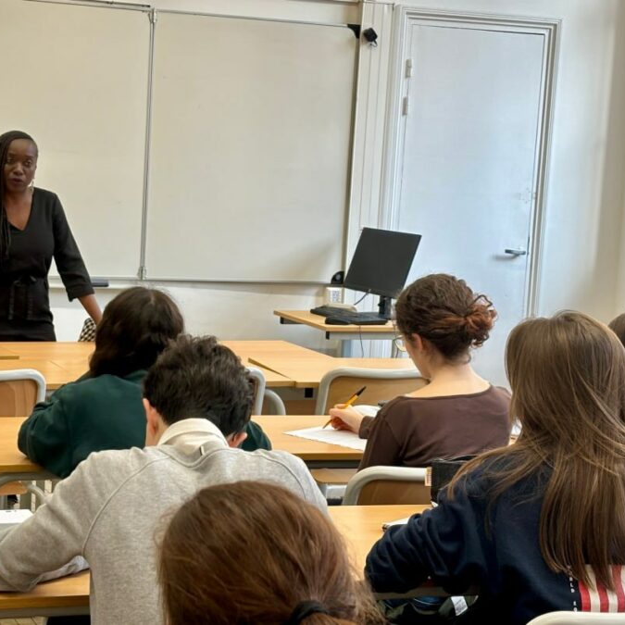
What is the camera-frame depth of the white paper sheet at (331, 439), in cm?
301.0
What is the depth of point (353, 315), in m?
5.568
